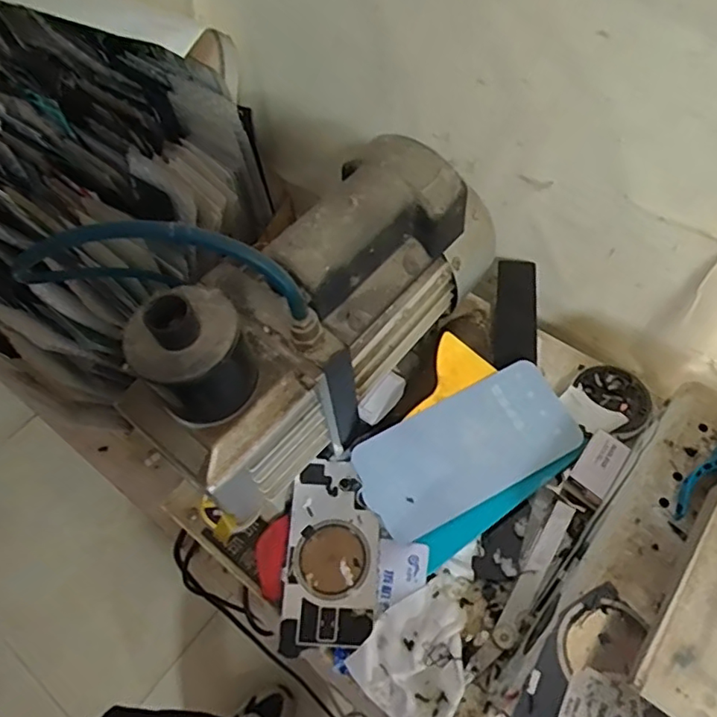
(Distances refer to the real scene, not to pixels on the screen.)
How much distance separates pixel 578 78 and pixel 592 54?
0.019 m

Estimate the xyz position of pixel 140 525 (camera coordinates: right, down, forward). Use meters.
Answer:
(-0.617, 0.474, 1.614)

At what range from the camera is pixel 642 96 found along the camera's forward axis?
0.371m

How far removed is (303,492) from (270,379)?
0.135m

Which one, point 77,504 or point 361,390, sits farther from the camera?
point 77,504

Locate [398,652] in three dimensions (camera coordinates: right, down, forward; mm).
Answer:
(26, 189, 366)

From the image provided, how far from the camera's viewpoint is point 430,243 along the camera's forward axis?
0.370 meters

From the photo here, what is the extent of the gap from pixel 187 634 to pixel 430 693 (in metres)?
1.244

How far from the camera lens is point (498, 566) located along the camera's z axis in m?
0.392

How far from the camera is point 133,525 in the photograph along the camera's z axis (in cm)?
161.4

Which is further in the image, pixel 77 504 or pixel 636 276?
pixel 77 504

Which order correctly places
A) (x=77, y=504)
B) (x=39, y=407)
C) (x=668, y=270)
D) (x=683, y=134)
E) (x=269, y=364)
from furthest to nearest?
(x=77, y=504)
(x=39, y=407)
(x=668, y=270)
(x=683, y=134)
(x=269, y=364)

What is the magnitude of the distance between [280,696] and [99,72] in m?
1.257

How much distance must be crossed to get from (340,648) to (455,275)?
0.865 ft

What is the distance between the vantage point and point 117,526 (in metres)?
1.601

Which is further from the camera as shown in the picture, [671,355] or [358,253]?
[671,355]

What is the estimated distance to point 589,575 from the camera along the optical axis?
319mm

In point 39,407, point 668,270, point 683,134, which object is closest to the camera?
point 683,134

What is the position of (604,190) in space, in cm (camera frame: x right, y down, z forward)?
(18.7, -12.8, 43.4)

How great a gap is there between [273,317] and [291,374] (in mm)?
36

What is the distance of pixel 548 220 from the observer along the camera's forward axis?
0.488 metres

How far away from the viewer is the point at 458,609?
0.377 m

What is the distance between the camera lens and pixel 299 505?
0.422 metres
